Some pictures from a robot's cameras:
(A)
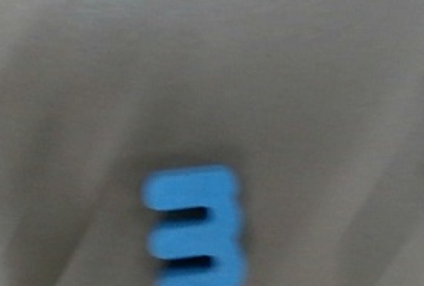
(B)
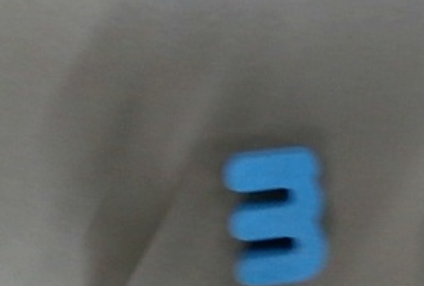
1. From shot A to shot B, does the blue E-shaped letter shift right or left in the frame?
Right.
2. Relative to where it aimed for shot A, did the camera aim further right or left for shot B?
Left.
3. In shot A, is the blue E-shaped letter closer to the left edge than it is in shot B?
Yes.
